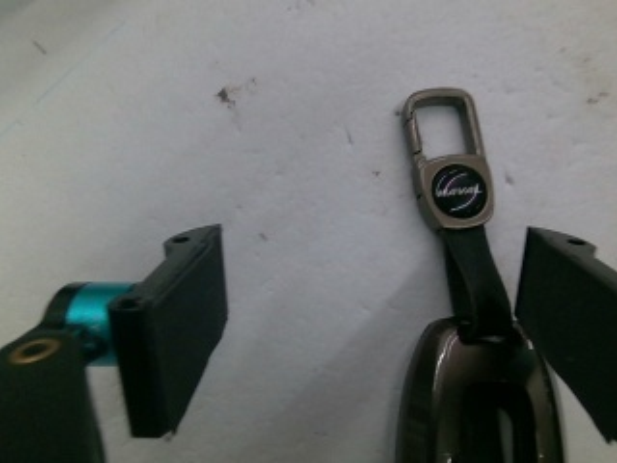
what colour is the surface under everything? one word White
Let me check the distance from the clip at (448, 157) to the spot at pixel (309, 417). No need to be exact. 3 inches.
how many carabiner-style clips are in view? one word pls One
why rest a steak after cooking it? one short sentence Resting lets the juices settle so less runs out when you cut it.
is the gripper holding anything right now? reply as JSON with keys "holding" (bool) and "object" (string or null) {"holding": false, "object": null}
